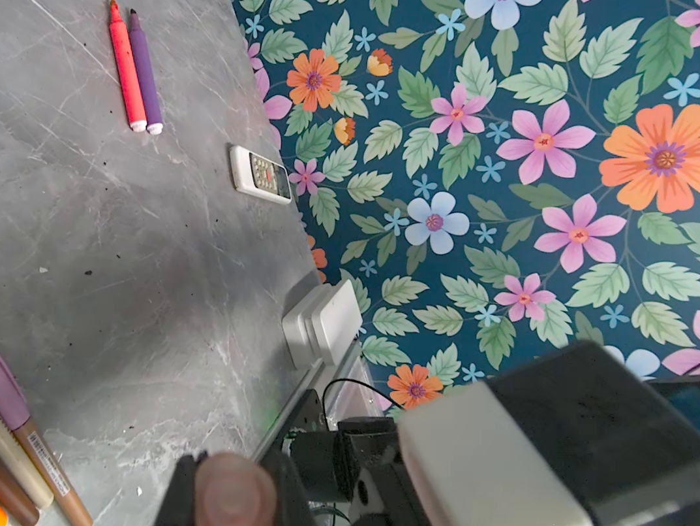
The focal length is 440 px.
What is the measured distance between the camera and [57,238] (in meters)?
0.270

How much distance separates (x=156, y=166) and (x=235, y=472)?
36.6cm

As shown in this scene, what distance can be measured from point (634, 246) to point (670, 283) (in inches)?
2.27

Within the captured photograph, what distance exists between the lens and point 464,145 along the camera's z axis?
677mm

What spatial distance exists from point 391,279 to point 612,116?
35.0 cm

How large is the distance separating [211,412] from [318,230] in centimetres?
42.3

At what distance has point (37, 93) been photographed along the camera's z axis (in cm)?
27.4

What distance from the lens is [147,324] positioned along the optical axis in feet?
1.115

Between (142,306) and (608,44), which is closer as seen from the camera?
(142,306)

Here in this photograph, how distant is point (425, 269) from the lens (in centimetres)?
74.7

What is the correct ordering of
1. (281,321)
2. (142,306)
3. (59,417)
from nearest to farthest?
(59,417)
(142,306)
(281,321)

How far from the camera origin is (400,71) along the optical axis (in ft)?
2.181

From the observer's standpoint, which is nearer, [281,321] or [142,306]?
[142,306]

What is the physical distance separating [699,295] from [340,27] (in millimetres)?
570

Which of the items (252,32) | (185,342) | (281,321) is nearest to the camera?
(185,342)

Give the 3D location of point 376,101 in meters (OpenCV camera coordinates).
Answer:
(0.034, -0.233, 0.685)

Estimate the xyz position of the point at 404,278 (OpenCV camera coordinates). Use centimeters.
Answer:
(7.8, 2.2, 76.0)

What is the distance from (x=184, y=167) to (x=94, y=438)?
10.18 inches

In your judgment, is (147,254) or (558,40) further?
(558,40)

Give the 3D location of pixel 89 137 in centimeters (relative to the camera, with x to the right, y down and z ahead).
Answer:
(-21.3, -9.6, 31.4)

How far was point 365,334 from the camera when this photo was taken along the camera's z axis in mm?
811

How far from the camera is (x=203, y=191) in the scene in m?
0.454

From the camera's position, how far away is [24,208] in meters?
0.250
